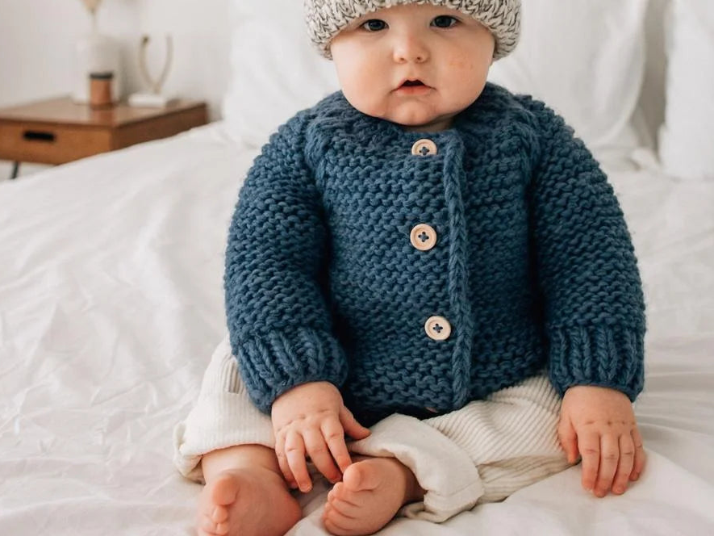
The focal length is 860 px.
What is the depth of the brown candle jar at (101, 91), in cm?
258.2
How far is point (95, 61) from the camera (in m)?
2.617
